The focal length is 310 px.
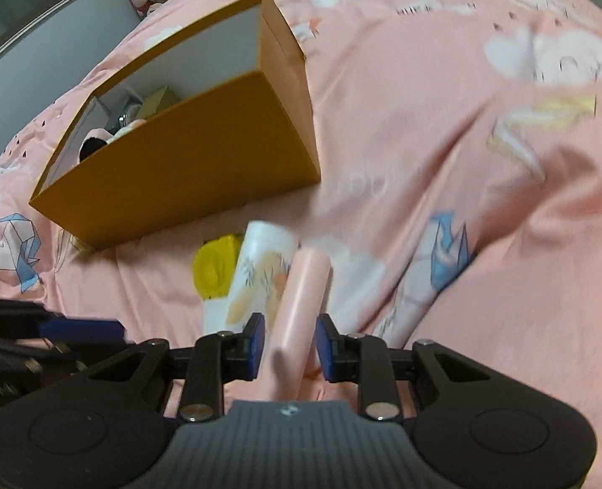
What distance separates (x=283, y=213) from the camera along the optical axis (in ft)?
0.851

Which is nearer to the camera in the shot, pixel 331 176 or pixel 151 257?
pixel 331 176

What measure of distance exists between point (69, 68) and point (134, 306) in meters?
1.835

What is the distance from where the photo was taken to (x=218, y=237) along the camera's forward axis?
27.6 centimetres

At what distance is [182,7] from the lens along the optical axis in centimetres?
57.2

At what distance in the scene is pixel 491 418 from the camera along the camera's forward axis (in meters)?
0.049

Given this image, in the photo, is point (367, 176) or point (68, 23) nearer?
point (367, 176)

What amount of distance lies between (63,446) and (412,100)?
0.949ft

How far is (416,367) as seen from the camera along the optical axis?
0.268 ft

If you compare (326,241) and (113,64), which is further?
(113,64)

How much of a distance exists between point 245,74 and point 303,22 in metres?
0.355

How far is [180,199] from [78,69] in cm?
183.7

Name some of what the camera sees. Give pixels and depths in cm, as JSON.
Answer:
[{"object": "pink tube", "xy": [302, 299], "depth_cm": 20.8}, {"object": "pink bedspread", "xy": [443, 151], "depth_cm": 20.7}]

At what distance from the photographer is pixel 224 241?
0.251 metres

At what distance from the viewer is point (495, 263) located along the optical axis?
0.137 metres

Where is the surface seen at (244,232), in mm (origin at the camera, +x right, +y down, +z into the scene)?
(-49, -10, 268)

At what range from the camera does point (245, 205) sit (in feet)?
0.916

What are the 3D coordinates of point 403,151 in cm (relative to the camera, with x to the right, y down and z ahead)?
(7.8, -7.1, 22.3)
